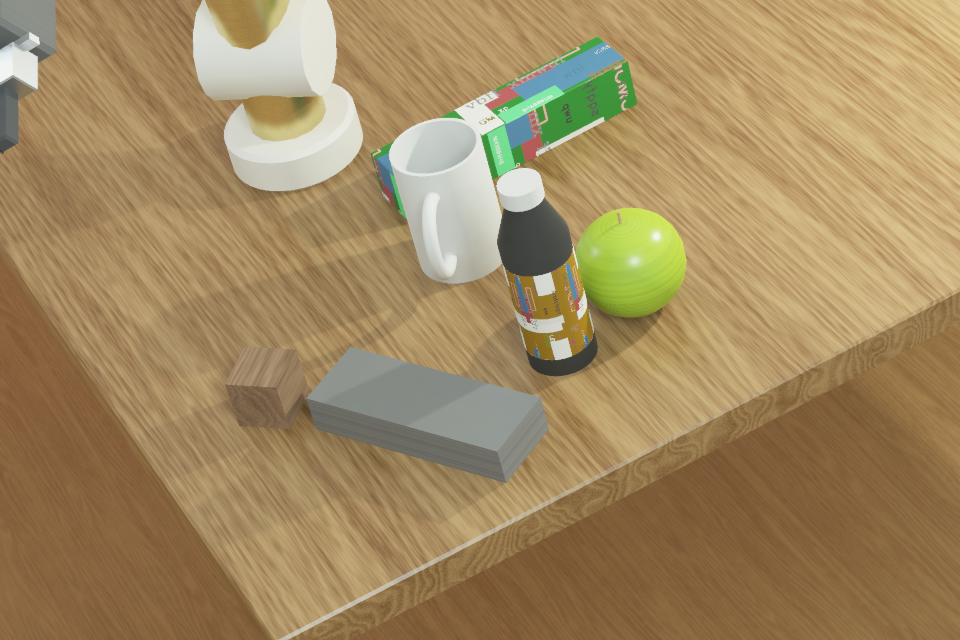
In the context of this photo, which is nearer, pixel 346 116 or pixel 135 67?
pixel 346 116

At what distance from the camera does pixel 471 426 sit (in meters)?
2.130

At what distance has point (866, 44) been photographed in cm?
240.9

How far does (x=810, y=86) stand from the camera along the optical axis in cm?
238.4

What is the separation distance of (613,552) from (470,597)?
150 millimetres

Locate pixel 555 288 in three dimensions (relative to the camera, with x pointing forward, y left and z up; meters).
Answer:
(2.146, -0.051, 0.021)

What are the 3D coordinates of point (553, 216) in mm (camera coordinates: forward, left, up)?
(2130, -49, 69)

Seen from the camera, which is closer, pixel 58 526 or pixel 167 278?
pixel 167 278

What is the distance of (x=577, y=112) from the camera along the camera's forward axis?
2.388 meters

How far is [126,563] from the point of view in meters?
3.330

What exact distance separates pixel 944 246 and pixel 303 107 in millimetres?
504

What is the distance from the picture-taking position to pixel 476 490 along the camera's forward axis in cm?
212.4

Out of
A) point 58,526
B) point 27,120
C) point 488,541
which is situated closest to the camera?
point 488,541

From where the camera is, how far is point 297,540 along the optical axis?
2.124 metres

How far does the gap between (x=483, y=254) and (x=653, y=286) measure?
0.156 meters

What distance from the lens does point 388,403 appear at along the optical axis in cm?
216.6

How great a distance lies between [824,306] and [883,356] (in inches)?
2.13

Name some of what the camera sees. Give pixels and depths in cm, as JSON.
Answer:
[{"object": "mug", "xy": [448, 199], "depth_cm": 224.7}]
